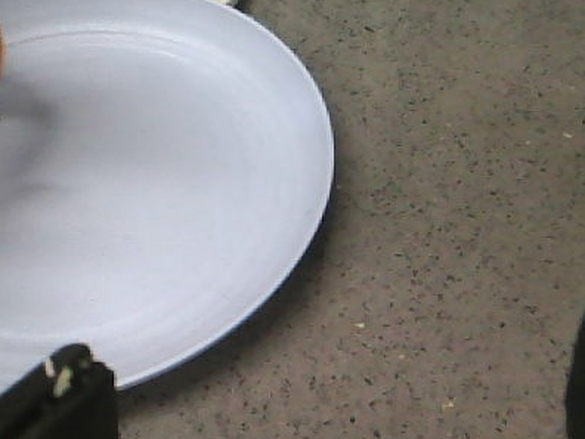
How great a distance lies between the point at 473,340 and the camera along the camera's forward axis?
0.291 metres

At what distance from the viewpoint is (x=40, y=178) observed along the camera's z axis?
0.331m

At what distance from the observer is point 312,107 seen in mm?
324

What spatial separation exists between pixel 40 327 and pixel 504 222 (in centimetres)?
20.0

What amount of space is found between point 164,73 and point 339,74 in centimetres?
9.0

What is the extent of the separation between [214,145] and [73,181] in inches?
2.57

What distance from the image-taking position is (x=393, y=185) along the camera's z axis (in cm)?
33.7

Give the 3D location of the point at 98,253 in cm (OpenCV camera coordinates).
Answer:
(-8.1, 1.4, 30.9)

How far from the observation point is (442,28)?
1.322 ft

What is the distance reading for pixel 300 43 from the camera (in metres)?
0.392

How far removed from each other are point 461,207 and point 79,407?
25.2 cm

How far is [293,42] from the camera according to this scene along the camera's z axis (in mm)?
393

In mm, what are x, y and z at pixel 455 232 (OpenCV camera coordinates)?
(73, 6, 322)

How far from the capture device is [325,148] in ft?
1.009

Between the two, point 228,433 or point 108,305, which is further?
point 108,305

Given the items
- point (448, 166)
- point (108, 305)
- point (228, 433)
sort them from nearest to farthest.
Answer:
point (228, 433) → point (108, 305) → point (448, 166)

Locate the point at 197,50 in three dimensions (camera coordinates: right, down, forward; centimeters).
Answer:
(-4.8, -8.4, 36.4)

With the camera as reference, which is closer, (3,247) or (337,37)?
(3,247)

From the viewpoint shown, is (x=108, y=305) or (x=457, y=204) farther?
(x=457, y=204)

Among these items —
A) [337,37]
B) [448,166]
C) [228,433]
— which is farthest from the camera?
[337,37]

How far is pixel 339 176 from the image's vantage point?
33.9 centimetres

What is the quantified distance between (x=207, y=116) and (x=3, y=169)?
0.094 metres

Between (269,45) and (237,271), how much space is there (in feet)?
0.374
